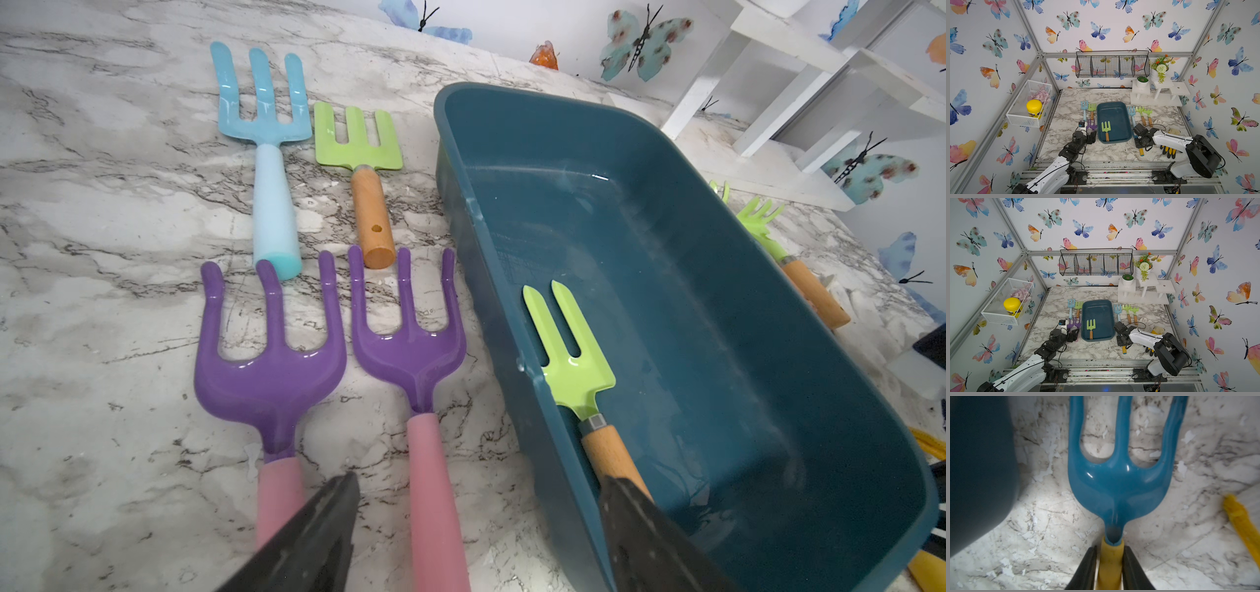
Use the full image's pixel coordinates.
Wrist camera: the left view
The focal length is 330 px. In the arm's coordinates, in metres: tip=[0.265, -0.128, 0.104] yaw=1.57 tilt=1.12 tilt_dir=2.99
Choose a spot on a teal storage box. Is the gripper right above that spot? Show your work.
Teal storage box: at (691, 307)
Spot straight below the gripper: (431, 515)
Gap right in the picture ≈ 0.229 m
Gap up in the picture ≈ 0.158 m
Picture right, in the arm's axes = (cos(yaw), sin(yaw)) = (cos(1.57), sin(1.57)) = (0.001, 1.000)
Picture up, in the arm's axes = (-sin(yaw), cos(yaw)) = (-1.000, 0.001)
Move = gap right × picture right + gap up × picture up = 0.229 × (0.001, 1.000) + 0.158 × (-1.000, 0.001) = (-0.158, 0.229) m
Target = tip + move = (0.265, -0.128) + (-0.158, 0.229) = (0.107, 0.101) m
Length of the move = √((-0.158)² + 0.229²) = 0.278 m
Lined up (within 0.02 m)? 0.278 ≥ 0.02, so no
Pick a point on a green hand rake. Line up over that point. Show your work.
Green hand rake: at (563, 357)
Spot straight below the gripper: (431, 515)
Gap right in the picture ≈ 0.087 m
Gap up in the picture ≈ 0.090 m
Picture right, in the arm's axes = (cos(yaw), sin(yaw)) = (cos(1.57), sin(1.57)) = (0.001, 1.000)
Picture up, in the arm's axes = (-sin(yaw), cos(yaw)) = (-1.000, 0.001)
Move = gap right × picture right + gap up × picture up = 0.087 × (0.001, 1.000) + 0.090 × (-1.000, 0.001) = (-0.090, 0.087) m
Target = tip + move = (0.265, -0.128) + (-0.090, 0.087) = (0.175, -0.041) m
Length of the move = √((-0.090)² + 0.087²) = 0.125 m
Lined up before the move (within 0.02 m)? 0.125 ≥ 0.02, so no
